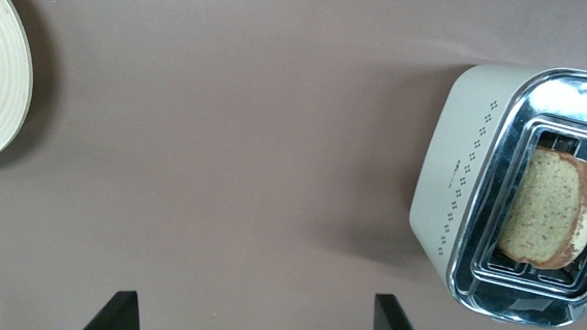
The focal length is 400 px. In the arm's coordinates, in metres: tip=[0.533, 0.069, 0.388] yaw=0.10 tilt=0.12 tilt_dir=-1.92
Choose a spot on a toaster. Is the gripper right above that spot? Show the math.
Toaster: at (516, 191)
Spot straight below the gripper: (291, 135)
Offset right in the image ≈ 0.215 m
Offset up in the image ≈ -0.022 m
Image right, in the arm's axes = (cos(yaw), sin(yaw)) = (cos(0.10), sin(0.10)) = (0.995, 0.100)
Image up, in the arm's axes = (-sin(yaw), cos(yaw)) = (-0.100, 0.995)
Move = offset right × image right + offset up × image up = 0.215 × (0.995, 0.100) + (-0.022) × (-0.100, 0.995) = (0.216, 0.000) m
Goal = tip + move = (0.533, 0.069) + (0.216, 0.000) = (0.749, 0.069) m
Distance to move = √(0.216² + 0.000²) = 0.216 m
Lined up (within 0.02 m)? 0.216 ≥ 0.02, so no
